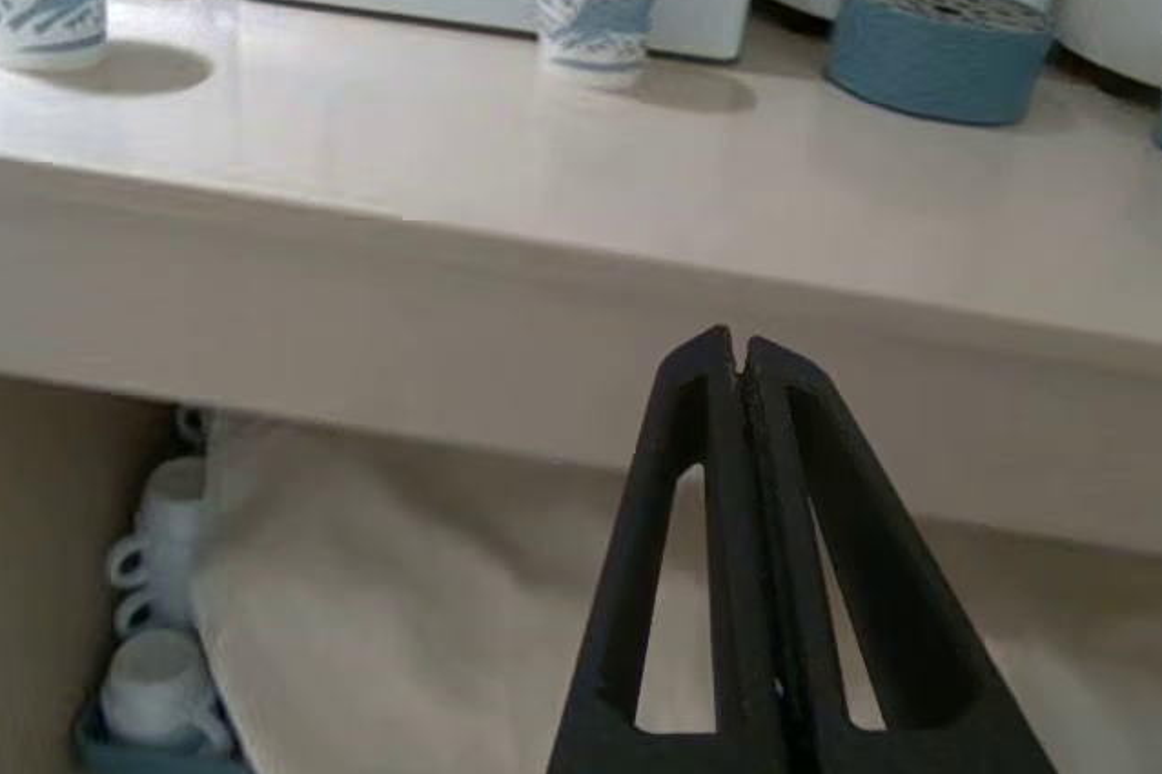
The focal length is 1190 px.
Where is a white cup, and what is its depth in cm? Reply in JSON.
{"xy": [163, 707], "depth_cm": 76.9}
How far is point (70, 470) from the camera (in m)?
0.712
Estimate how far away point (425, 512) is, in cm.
76.4
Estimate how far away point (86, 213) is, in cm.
45.8
